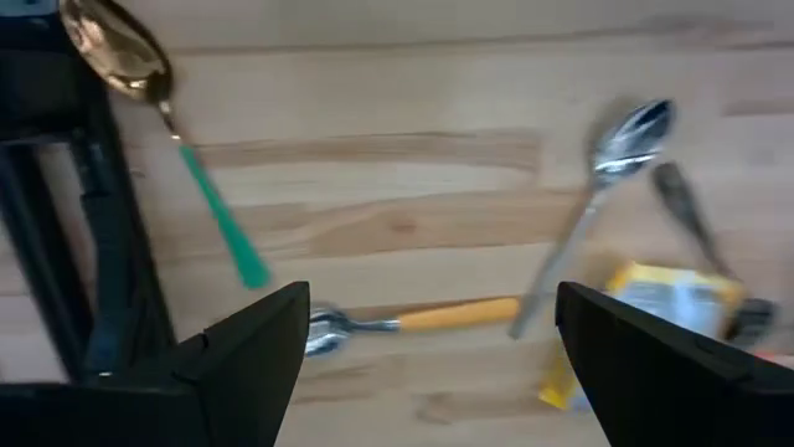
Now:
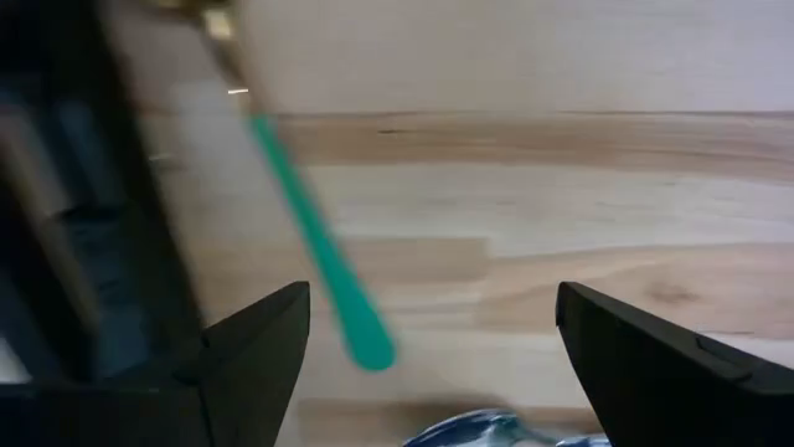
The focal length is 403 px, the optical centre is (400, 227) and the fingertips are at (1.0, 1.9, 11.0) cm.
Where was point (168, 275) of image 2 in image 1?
[136, 230]
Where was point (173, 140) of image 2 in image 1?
[141, 161]
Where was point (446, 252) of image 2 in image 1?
[286, 211]
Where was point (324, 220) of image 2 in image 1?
[220, 198]
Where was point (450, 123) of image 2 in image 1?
[277, 145]
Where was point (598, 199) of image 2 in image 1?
[354, 177]
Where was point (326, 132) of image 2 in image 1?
[219, 153]
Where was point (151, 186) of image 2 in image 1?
[129, 185]
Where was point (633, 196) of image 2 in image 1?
[369, 175]
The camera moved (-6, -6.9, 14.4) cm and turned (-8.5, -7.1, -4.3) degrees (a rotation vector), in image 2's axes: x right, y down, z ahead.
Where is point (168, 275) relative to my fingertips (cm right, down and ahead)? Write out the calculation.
Match in image 1: (136, 230)
Lens distortion: small
With the camera's turn undone = (136, 230) rotated by (8.5, 7.1, 4.3) degrees = (202, 155)
Disparity in y = 155 - 275 = -120 px
Pixels from centre = 155 - 227 = -72 px
Depth = (focal length * move down - pixels from centre * move ahead) / disparity = (403 * (-6.9) - (-72) * 14.4) / (-120) = (-2780.7 - (-1036.8)) / (-120) = -1743.9 / (-120) = 14.5 cm
Right of the camera = (x - centre x) * depth / focal length = (168 - 400) * 14.5 / 403 = -8.3 cm
Down from the camera = (y - centre y) * depth / focal length = (275 - 227) * 14.5 / 403 = 1.7 cm
Offset = (right, down, depth) - fingertips = (-8.3, 1.7, 14.5) - (1.0, 1.9, 11.0) = (-9.3, -0.2, 3.5) cm
Would the fingertips close on that exact spot? no
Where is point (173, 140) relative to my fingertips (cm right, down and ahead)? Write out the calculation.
Match in image 1: (141, 161)
Lens distortion: small
With the camera's turn undone = (141, 161) rotated by (8.5, 7.1, 4.3) degrees = (206, 87)
Disparity in y = 87 - 140 = -53 px
Pixels from centre = 87 - 227 = -140 px
Depth = (focal length * move down - pixels from centre * move ahead) / disparity = (403 * (-6.9) - (-140) * 14.4) / (-53) = (-2780.7 - (-2016)) / (-53) = -764.7 / (-53) = 14.4 cm
Right of the camera = (x - centre x) * depth / focal length = (173 - 400) * 14.4 / 403 = -8.1 cm
Down from the camera = (y - centre y) * depth / focal length = (140 - 227) * 14.4 / 403 = -3.1 cm
Offset = (right, down, depth) - fingertips = (-8.1, -3.1, 14.4) - (1.0, 1.9, 11.0) = (-9.1, -5.0, 3.4) cm
Would the fingertips close on that exact spot? no
